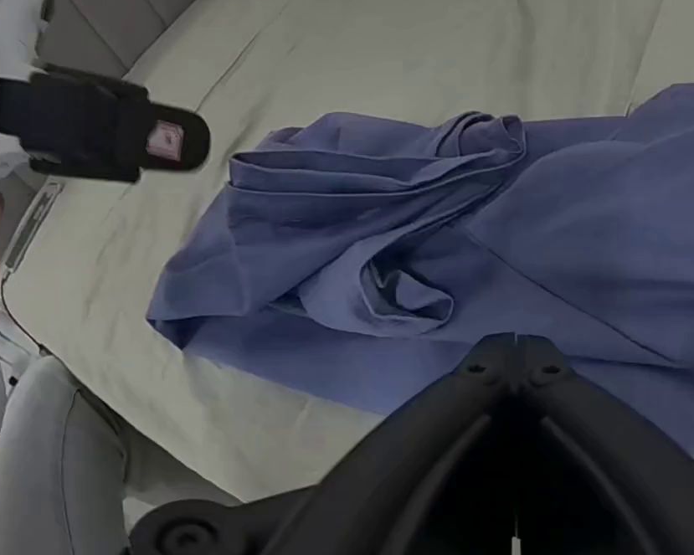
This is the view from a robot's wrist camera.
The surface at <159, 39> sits 94 centimeters from the camera.
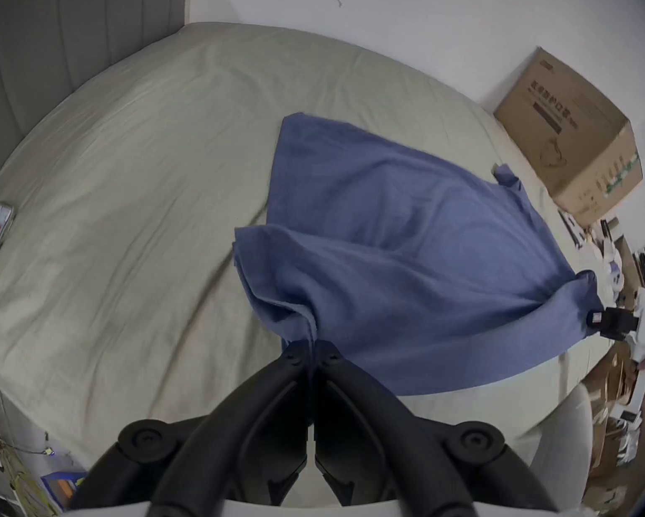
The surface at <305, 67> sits 41 centimeters from the camera.
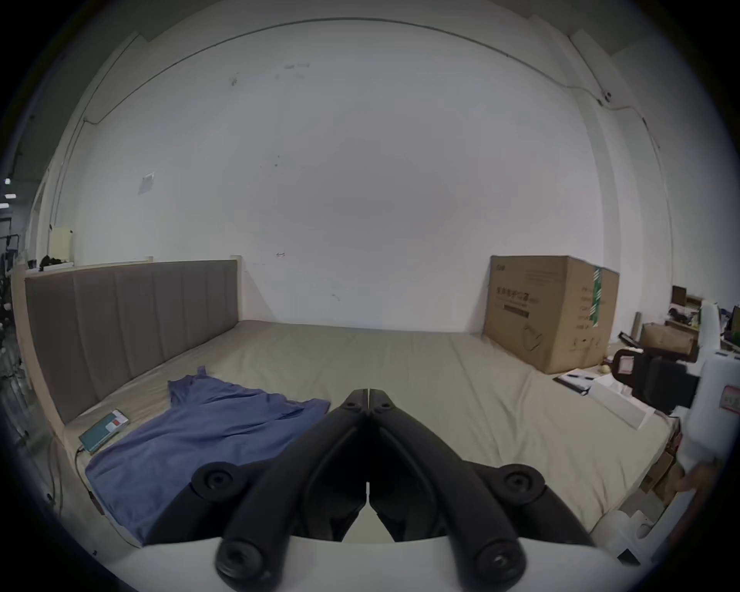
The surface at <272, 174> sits 107 centimeters from the camera.
